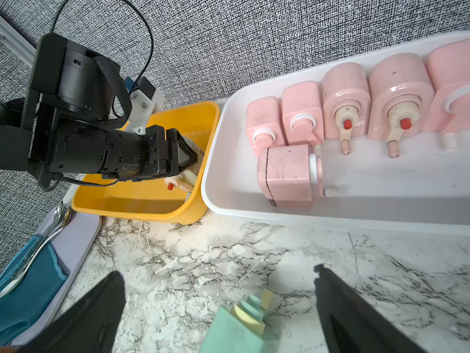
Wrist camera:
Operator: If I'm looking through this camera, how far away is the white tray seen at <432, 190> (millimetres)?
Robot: The depth is 234 millimeters.
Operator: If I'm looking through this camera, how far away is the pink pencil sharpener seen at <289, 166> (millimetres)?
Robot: The depth is 243 millimeters.
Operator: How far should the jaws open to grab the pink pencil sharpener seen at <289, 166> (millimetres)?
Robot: Probably around 77 millimeters.
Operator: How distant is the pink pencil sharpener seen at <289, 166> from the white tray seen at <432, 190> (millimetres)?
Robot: approx 170 millimeters
